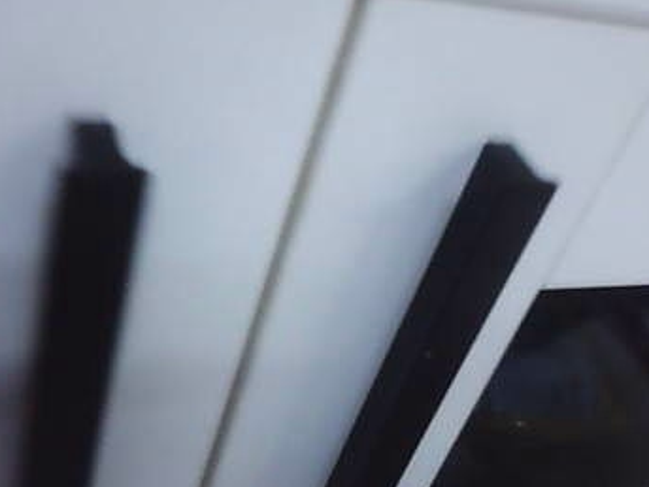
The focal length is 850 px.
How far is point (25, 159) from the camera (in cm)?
13.0
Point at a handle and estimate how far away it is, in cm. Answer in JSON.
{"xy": [502, 204], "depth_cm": 16.2}
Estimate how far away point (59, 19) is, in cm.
11.7
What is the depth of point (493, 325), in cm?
20.7
